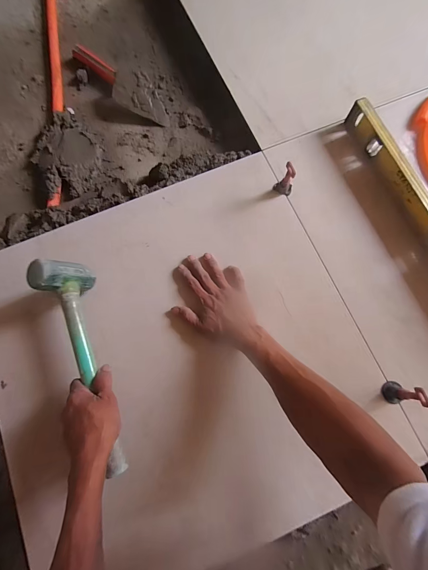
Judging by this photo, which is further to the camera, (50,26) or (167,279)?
(50,26)

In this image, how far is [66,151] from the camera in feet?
1.933

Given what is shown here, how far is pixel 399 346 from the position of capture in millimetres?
454

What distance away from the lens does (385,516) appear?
21.3 cm

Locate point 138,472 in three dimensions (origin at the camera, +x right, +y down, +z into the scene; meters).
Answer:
(-0.114, 0.283, 0.414)

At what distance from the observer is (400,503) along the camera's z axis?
20.8 cm

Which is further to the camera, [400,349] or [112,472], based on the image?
[400,349]

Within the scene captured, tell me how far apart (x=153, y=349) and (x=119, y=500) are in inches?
8.43

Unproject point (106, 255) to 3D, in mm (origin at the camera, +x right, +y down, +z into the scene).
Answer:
(-190, -53, 487)

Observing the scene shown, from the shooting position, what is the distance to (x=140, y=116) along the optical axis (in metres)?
0.623

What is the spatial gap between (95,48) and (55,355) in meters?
0.753

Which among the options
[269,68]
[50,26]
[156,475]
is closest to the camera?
[156,475]

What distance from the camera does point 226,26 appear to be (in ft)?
2.051

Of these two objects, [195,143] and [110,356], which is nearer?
[110,356]

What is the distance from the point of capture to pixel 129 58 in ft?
2.239

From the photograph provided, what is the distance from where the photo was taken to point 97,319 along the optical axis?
455mm

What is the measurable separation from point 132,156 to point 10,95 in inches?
13.65

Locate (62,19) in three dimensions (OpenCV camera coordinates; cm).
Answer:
(-39.4, -69.0, 71.3)

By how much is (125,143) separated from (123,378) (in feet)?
1.647

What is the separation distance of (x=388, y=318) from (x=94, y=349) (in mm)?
490

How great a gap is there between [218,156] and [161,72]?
313 millimetres

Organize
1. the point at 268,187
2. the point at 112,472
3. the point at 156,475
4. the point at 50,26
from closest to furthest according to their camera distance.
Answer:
the point at 112,472, the point at 156,475, the point at 268,187, the point at 50,26

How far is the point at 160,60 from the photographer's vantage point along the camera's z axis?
678mm
